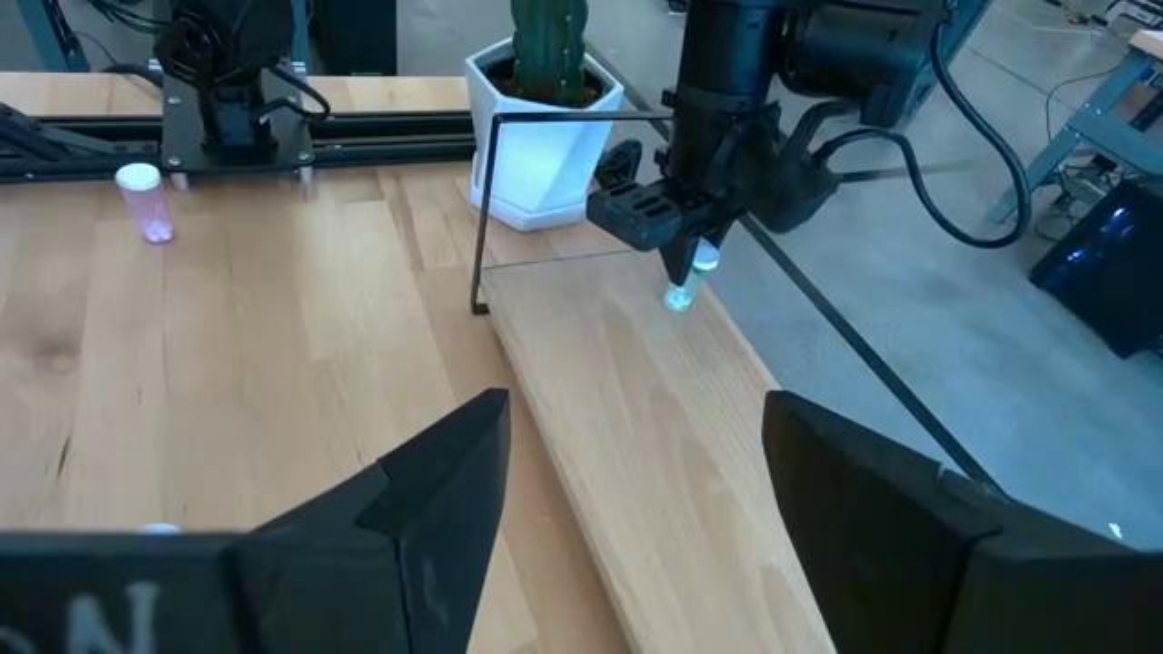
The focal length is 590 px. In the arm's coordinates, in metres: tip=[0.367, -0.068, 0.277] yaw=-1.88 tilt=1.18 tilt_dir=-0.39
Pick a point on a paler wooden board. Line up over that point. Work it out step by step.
Paler wooden board: at (647, 380)
Going straight down, the gripper lands: below the image
Offset right in the image ≈ 0.084 m
Offset up in the image ≈ 0.222 m
Image right, in the arm's axes = (cos(yaw), sin(yaw)) = (cos(-1.88), sin(-1.88)) = (-0.304, -0.953)
Image up, in the arm's axes = (-sin(yaw), cos(yaw)) = (0.953, -0.304)
Move = offset right × image right + offset up × image up = 0.084 × (-0.304, -0.953) + 0.222 × (0.953, -0.304) = (0.186, -0.148) m
Goal = tip + move = (0.367, -0.068) + (0.186, -0.148) = (0.553, -0.216) m
Distance to move = √(0.186² + (-0.148)²) = 0.238 m
Lined up already (within 0.02 m)? 0.238 ≥ 0.02, so no
